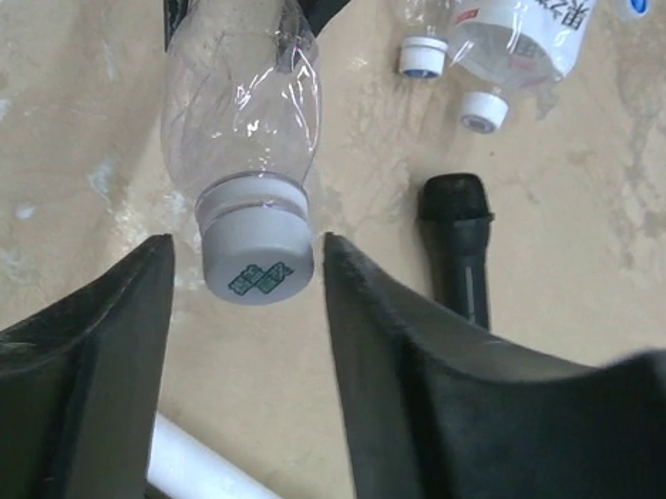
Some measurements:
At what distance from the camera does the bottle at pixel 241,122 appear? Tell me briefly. Looks like 15.8 centimeters.
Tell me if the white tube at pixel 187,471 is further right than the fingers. No.
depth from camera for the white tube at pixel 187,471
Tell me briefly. 31.2 centimeters or so.
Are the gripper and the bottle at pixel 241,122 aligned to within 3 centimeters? Yes.
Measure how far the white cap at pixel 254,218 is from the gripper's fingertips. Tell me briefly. Distance is 1.2 centimeters.
